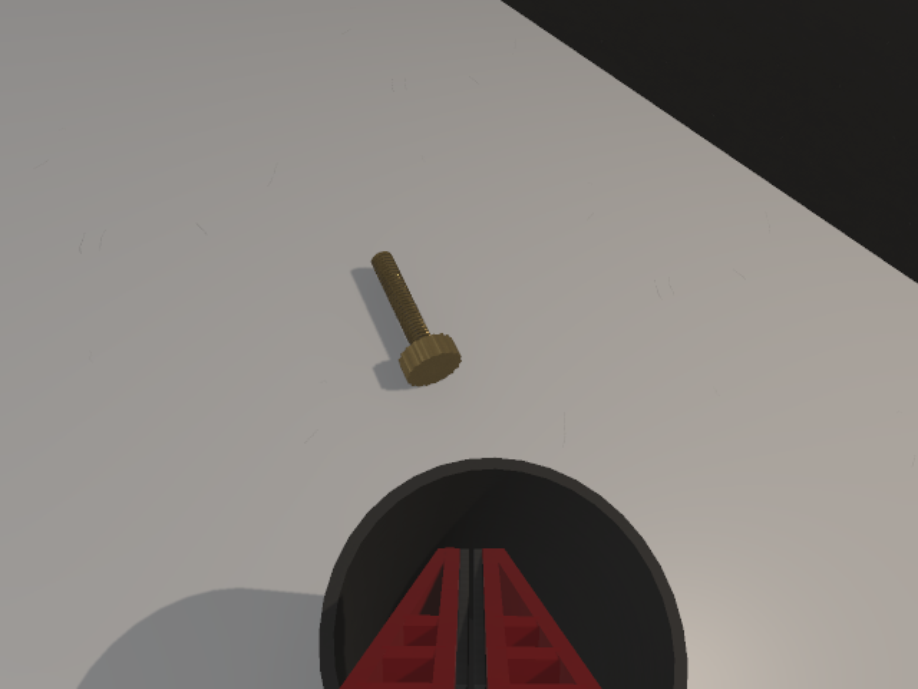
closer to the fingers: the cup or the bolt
the cup
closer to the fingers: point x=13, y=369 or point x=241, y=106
point x=13, y=369
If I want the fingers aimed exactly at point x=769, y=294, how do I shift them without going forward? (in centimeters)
right 15.0 cm, up 2.9 cm
